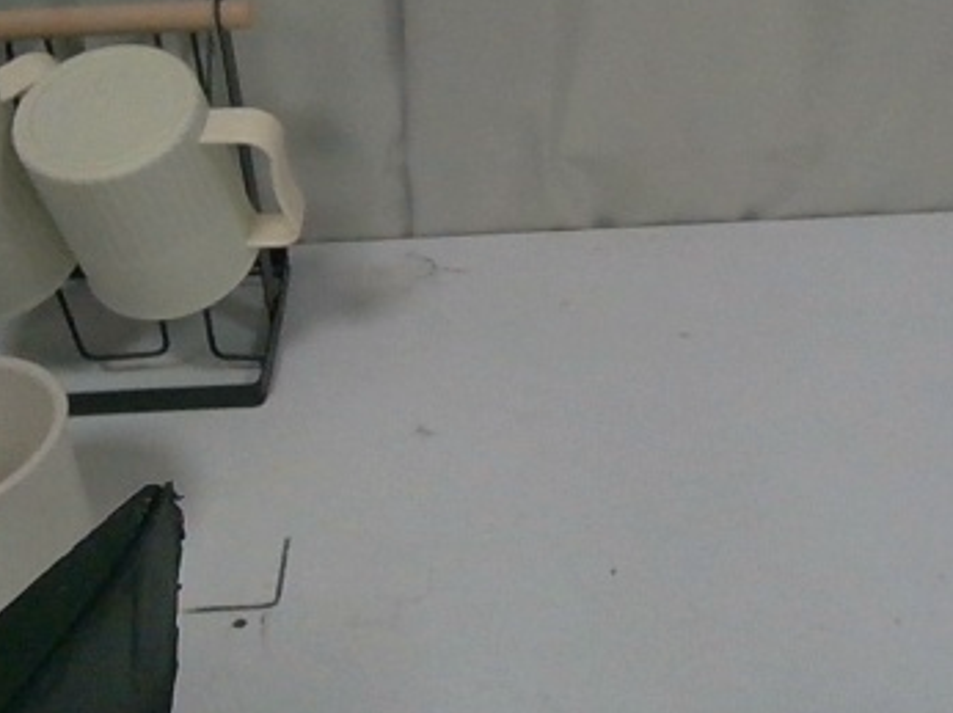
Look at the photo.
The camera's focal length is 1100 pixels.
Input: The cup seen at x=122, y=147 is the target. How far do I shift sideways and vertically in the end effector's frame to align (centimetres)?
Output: It's 15.3 cm to the left and 11.0 cm down.
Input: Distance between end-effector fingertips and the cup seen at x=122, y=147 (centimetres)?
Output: It measures 36.3 cm.
